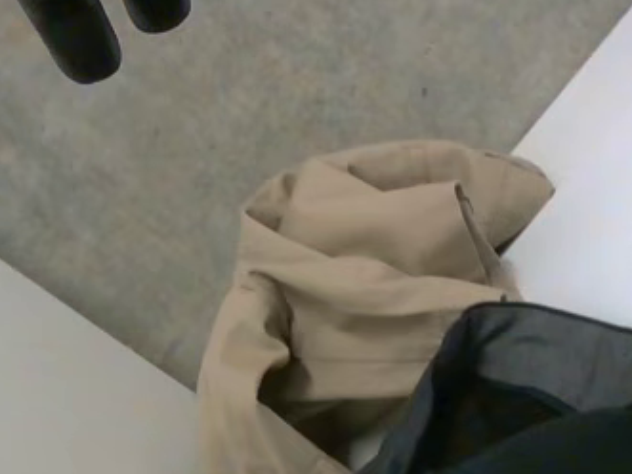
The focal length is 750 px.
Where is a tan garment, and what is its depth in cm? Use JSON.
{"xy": [342, 301], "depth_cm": 42.4}
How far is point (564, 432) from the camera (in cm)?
25.0
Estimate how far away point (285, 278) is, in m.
0.449
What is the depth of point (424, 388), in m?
0.342
